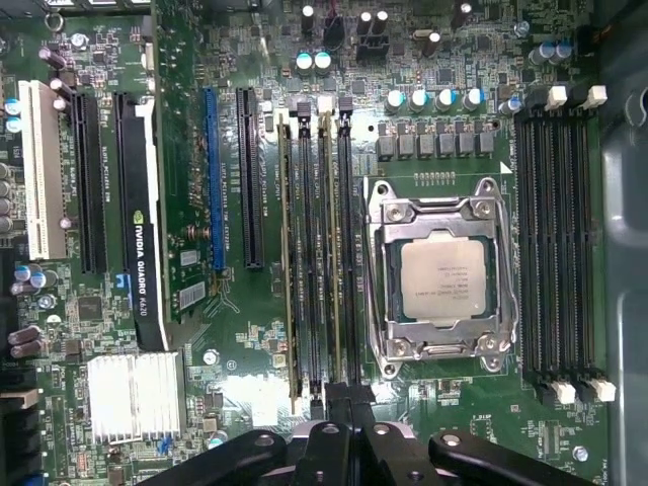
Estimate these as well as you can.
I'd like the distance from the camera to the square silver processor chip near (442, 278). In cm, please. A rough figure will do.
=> 20 cm, roughly.
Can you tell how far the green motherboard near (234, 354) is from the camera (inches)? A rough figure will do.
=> I'd estimate 8 in.
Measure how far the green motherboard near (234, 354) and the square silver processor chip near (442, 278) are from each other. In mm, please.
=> Best guess: 114 mm.
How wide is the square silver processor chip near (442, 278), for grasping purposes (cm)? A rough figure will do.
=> Just about 4 cm.
